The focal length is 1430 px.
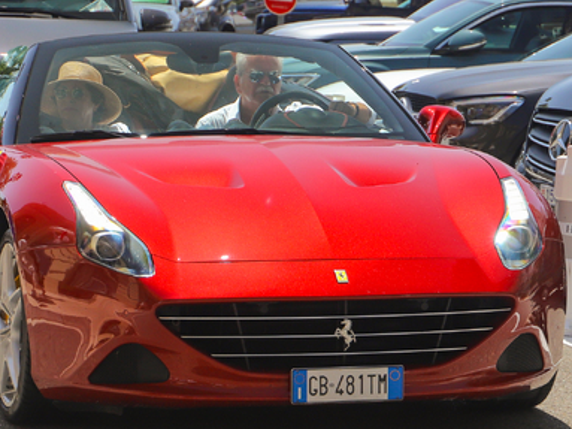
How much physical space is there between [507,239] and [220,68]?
5.56 feet

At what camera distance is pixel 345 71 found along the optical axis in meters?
6.00

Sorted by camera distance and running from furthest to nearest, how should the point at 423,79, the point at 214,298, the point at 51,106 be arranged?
the point at 423,79
the point at 51,106
the point at 214,298

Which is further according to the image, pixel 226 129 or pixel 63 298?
pixel 226 129

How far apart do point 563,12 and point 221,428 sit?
9568 millimetres

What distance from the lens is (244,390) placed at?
14.1 ft

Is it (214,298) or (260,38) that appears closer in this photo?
(214,298)

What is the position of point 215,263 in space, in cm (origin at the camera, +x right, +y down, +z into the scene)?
(-21, 15, 427)

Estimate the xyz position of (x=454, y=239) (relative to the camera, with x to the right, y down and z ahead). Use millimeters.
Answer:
(530, 80, 4518)

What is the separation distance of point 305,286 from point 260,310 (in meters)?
0.15

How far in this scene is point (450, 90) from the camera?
9762 mm

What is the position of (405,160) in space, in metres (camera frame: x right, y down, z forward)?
(0.42, -0.19, 5.07)

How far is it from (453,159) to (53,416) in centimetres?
169

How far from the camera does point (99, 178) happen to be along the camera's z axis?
4616 mm

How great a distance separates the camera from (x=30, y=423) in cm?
463

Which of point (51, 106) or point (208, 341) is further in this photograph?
point (51, 106)

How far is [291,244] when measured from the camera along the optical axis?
4.39 metres

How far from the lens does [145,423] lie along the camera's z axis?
4782 mm

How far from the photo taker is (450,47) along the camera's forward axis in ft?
42.8

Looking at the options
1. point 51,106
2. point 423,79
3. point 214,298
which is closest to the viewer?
point 214,298

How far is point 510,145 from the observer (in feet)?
31.1

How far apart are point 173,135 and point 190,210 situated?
995 mm

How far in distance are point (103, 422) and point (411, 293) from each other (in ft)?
3.93
